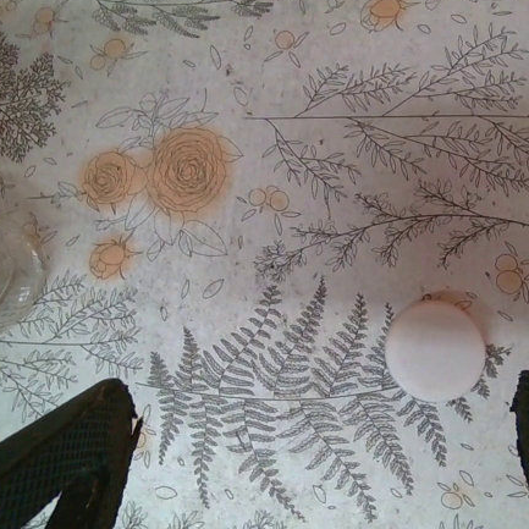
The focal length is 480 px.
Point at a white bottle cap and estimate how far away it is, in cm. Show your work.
Location: (434, 351)
Edge pixels: (435, 301), (435, 401)
Apparent size = 401 - 301 = 100 px
Real size ≈ 3.9 cm
Depth = focal length · real size / apparent size = 480 · 3.9 / 100 = 18.7 cm
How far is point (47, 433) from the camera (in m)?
0.068
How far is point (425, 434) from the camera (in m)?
0.194
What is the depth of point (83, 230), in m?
0.231
